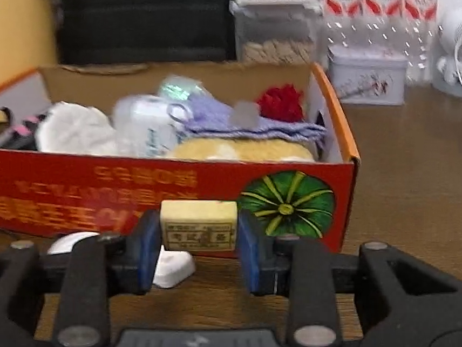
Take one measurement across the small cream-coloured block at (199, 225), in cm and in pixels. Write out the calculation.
Physical span: about 1.8 cm
Edges: (199, 200), (199, 253)
Span in the image = 253 - 200 = 53 px
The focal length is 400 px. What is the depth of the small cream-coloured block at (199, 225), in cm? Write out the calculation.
Depth = focal length * physical span / span in the image = 400 * 1.8 / 53 = 13.6 cm
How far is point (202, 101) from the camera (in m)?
0.298
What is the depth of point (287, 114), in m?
0.381
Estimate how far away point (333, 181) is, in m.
0.206
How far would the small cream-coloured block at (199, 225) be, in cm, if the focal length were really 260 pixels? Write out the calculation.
Depth = focal length * physical span / span in the image = 260 * 1.8 / 53 = 8.8 cm
